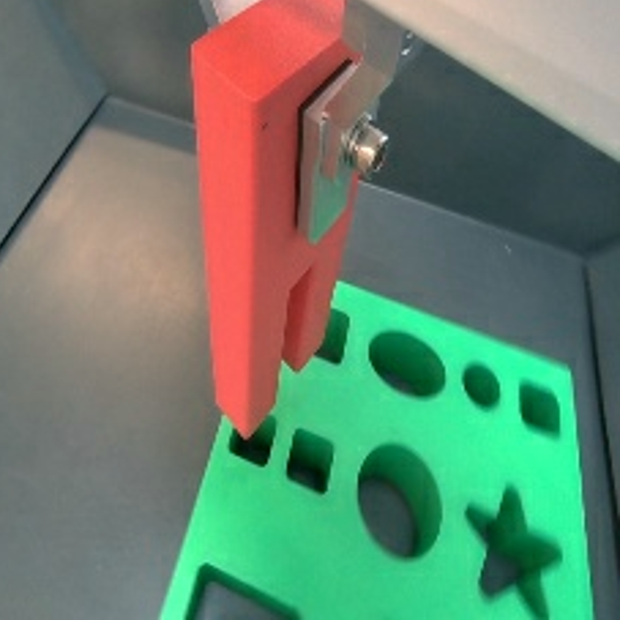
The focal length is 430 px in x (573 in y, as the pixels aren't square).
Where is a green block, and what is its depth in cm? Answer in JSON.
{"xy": [419, 465], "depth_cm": 28.0}
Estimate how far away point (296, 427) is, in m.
0.282
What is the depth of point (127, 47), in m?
0.472
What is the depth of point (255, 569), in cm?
24.4
